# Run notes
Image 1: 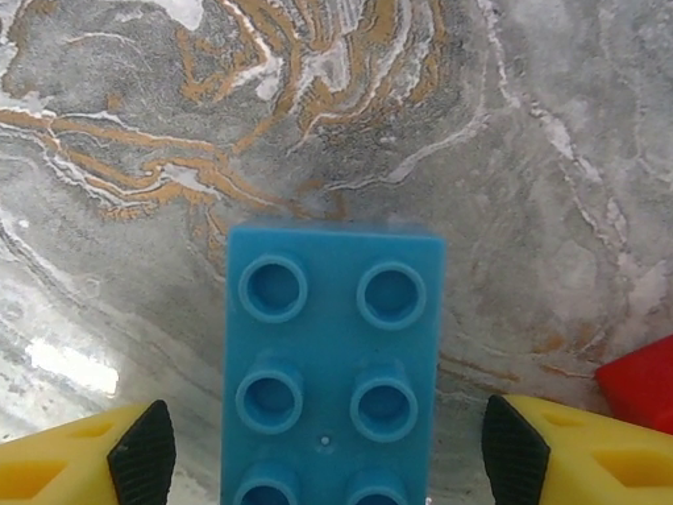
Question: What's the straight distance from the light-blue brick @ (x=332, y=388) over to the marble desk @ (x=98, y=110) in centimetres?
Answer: ~6.4 centimetres.

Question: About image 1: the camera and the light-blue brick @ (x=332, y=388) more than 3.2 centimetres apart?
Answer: Yes.

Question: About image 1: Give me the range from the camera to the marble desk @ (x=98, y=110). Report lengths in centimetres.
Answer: ~9.0 centimetres.

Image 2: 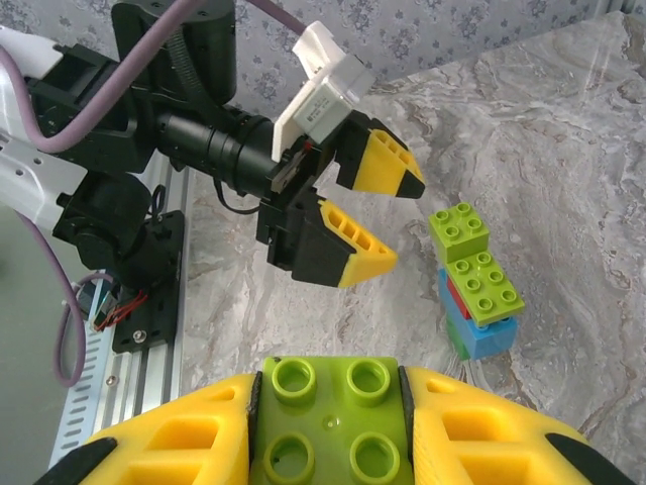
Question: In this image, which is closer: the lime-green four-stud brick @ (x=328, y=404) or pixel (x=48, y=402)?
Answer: The lime-green four-stud brick @ (x=328, y=404).

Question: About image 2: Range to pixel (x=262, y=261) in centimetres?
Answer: ~46.2 centimetres.

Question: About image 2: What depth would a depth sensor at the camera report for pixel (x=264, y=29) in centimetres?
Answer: ~58.7 centimetres.

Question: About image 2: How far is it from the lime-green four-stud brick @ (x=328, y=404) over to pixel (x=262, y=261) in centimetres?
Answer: ~38.7 centimetres.

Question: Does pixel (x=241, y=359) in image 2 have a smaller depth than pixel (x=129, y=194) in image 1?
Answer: No.

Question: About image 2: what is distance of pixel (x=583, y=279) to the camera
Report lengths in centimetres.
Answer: ~35.8 centimetres.

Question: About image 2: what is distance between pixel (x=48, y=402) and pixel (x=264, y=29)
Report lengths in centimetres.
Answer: ~55.5 centimetres.

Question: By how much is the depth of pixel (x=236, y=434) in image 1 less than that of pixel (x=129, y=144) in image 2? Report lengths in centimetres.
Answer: 19.3 centimetres.

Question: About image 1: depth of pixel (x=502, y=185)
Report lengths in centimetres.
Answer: ~9.1 centimetres.

